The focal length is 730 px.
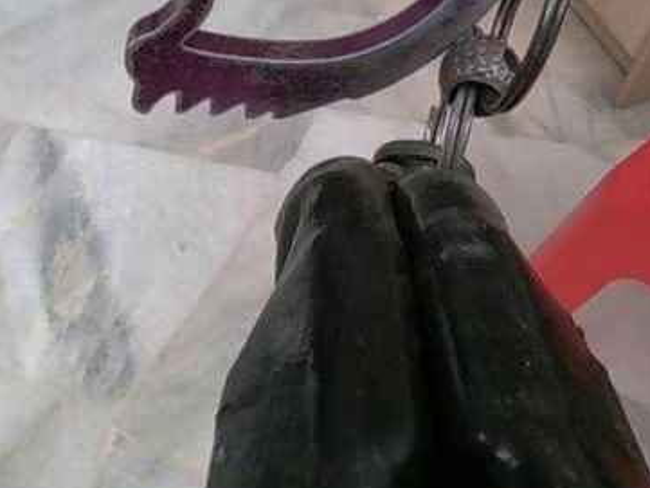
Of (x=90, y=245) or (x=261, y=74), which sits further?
(x=90, y=245)

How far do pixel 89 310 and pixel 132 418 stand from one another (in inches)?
5.51

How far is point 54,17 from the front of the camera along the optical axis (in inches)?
43.01

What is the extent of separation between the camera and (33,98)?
39.98 inches

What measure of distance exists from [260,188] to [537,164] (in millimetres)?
383

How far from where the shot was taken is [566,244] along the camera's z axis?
0.559m

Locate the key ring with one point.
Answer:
(551, 6)

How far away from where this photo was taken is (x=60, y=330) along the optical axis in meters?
0.849

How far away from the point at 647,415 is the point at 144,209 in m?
0.649

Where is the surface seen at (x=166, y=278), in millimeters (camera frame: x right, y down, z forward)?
(-187, 38, 879)

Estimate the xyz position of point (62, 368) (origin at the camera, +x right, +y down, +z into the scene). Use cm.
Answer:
(-28.6, 13.2, 82.7)

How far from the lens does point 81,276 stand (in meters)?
0.881

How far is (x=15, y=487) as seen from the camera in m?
0.767

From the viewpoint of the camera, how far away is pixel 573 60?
1.081 m

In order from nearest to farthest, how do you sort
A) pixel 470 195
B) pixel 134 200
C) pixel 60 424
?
pixel 470 195 < pixel 60 424 < pixel 134 200

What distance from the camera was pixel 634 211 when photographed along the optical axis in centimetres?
47.3

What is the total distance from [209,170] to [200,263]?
0.447ft
